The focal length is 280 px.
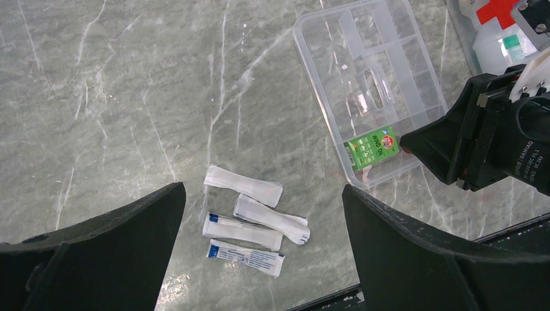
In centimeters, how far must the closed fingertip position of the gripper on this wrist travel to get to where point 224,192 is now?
16.0

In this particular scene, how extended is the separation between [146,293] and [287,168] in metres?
0.224

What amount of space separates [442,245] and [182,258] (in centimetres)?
26.8

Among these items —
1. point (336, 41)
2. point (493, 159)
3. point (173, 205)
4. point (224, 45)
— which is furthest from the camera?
point (336, 41)

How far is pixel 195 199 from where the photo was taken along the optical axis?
29.4 cm

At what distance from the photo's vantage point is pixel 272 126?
317mm

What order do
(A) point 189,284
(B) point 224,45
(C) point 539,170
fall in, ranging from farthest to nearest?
1. (B) point 224,45
2. (A) point 189,284
3. (C) point 539,170

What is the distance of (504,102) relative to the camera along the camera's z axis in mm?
200

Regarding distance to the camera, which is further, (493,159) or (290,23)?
(290,23)

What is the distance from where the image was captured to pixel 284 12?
1.083 ft

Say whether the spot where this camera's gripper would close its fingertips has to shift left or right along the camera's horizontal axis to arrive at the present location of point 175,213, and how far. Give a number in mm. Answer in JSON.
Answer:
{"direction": "left", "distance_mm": 42}

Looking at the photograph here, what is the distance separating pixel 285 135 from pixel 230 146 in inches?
2.51

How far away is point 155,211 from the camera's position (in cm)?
11.3

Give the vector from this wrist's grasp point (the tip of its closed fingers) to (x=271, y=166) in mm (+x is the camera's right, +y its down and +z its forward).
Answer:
(3, -8, 164)

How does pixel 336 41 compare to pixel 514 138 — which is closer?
pixel 514 138

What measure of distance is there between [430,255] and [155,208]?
0.322ft

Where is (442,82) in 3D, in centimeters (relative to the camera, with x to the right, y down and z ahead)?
(22.4, -10.0, 37.1)

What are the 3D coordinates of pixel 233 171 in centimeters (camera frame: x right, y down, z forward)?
(-4.4, 1.5, 30.4)

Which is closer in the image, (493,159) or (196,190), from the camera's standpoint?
(493,159)

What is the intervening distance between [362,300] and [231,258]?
163 mm

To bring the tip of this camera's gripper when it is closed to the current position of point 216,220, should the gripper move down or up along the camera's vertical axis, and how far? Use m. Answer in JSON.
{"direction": "down", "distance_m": 0.048}

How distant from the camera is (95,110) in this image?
0.916ft

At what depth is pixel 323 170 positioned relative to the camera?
326 mm

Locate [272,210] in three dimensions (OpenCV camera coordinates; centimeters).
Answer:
(-0.2, 5.8, 30.2)

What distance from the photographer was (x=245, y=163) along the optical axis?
30.8 centimetres

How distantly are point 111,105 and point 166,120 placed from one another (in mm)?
55

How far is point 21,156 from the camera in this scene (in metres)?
0.263
